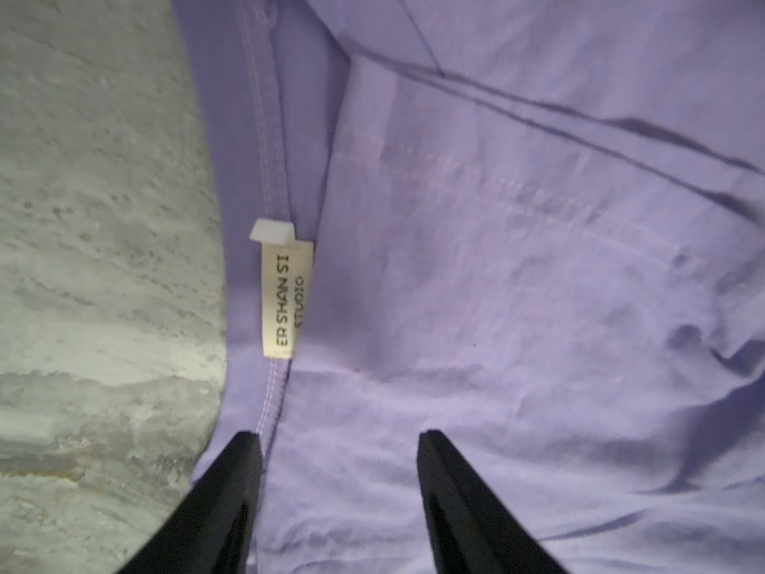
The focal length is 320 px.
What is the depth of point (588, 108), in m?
0.084
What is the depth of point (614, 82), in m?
0.082
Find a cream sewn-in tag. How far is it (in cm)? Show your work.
Pixel: (284, 259)
Edge pixels: (287, 244), (287, 358)
Span in pixels = 358 - 244 = 114 px
Actual span ≈ 3.9 cm
Depth = focal length · actual span / span in pixels = 320 · 3.9 / 114 = 10.9 cm
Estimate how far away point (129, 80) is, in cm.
8.9
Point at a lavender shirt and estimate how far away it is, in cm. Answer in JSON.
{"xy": [536, 170], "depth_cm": 8.7}
